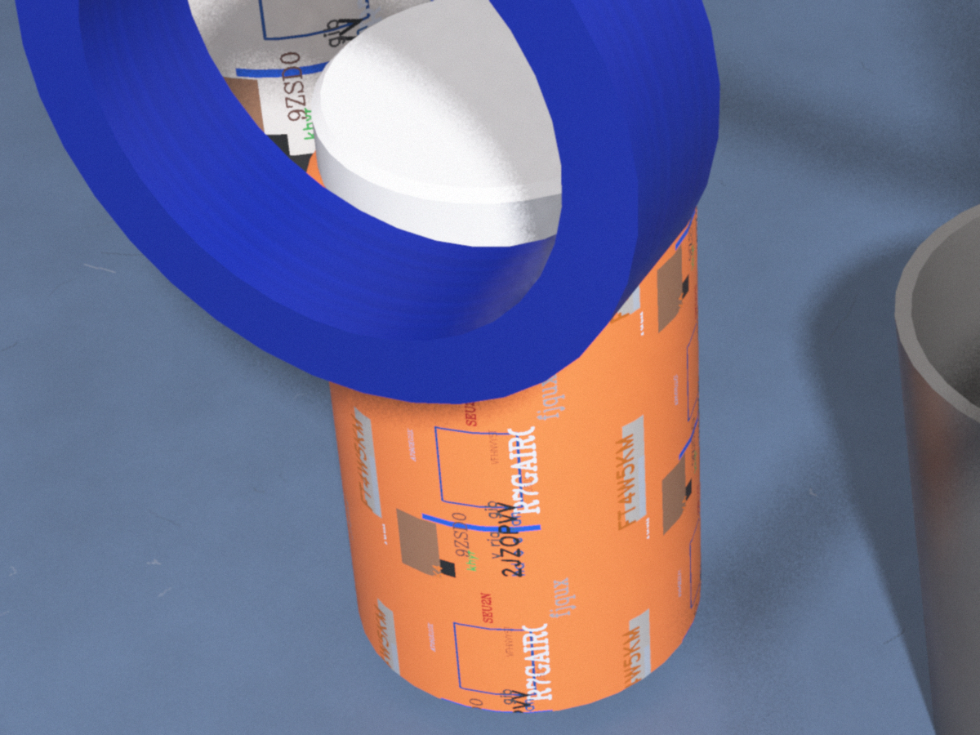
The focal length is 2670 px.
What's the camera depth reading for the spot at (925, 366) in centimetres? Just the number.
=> 47.6
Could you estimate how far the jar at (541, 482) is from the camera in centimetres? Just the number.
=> 51.6
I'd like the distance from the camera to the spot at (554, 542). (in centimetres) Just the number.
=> 52.7
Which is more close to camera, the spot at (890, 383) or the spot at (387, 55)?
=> spot at (387, 55)
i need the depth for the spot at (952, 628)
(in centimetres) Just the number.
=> 51.3
